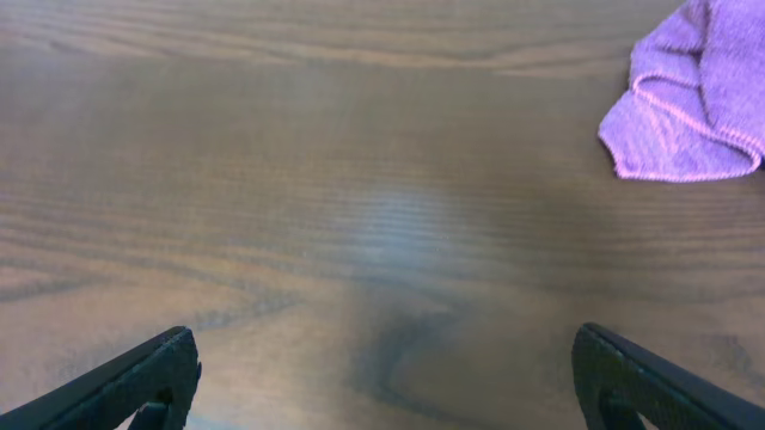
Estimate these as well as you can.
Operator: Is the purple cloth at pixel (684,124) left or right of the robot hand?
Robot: right
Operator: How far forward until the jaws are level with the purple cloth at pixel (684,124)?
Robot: 17.6 cm
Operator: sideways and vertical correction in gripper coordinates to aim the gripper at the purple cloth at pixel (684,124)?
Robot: right 19.4 cm, up 2.1 cm
